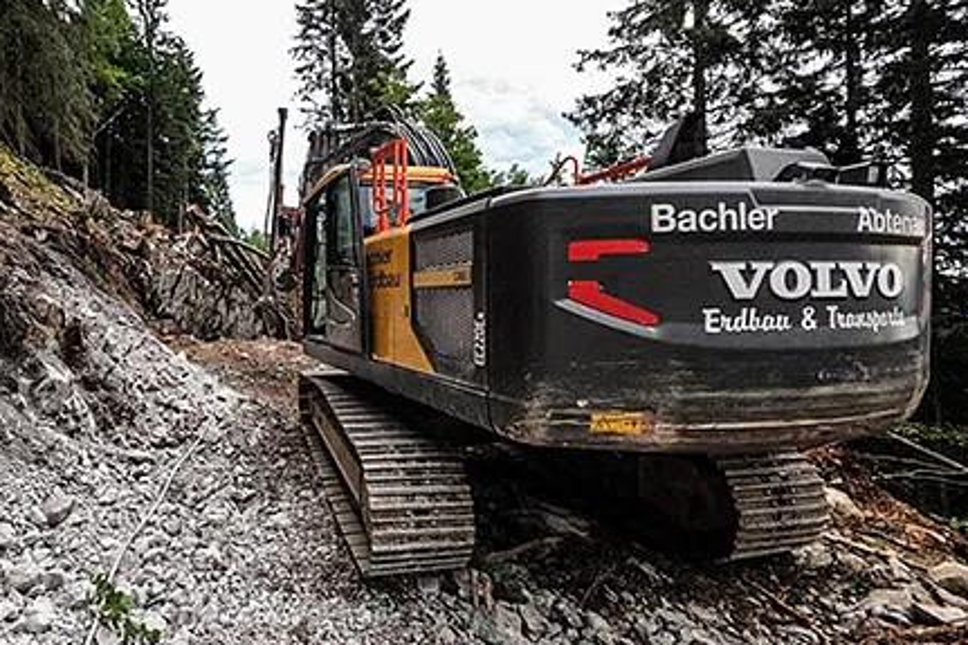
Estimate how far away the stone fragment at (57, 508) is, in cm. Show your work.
Endpoints: (43, 519), (73, 499)
Real size ≈ 18.6 cm
Apparent size = √((73 − 43)² + (519 − 499)²) = 36 px
Focal length ≈ 690 px
Depth = focal length × real size / apparent size = 690 × 18.6 / 36 = 356.5 cm
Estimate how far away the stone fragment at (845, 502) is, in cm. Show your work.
Endpoints: (824, 487), (862, 516)
Real size ≈ 36.2 cm
Apparent size = √((862 − 824)² + (516 − 487)²) = 48 px
Depth = focal length × real size / apparent size = 690 × 36.2 / 48 = 520.4 cm
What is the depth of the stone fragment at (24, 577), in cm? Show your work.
Endpoints: (6, 577), (39, 577)
Real size ≈ 14.1 cm
Apparent size = 39 − 6 = 33 px
Depth = focal length × real size / apparent size = 690 × 14.1 / 33 = 294.8 cm
